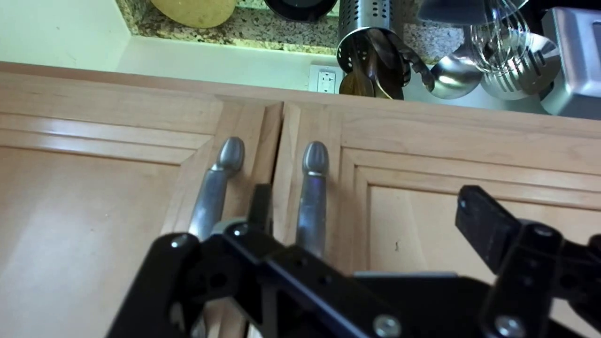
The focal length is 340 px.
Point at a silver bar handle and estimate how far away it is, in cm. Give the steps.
Location: (312, 206)
Endpoints: (300, 198), (325, 200)
Span in pixels = √((325 − 300)² + (200 − 198)²) = 25 px
Real span ≈ 1.3 cm
Distance = focal length × real span ÷ span in pixels = 340 × 1.3 ÷ 25 = 17.7 cm
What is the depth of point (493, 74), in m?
0.541
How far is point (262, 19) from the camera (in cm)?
73.1
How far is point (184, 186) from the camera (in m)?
0.207
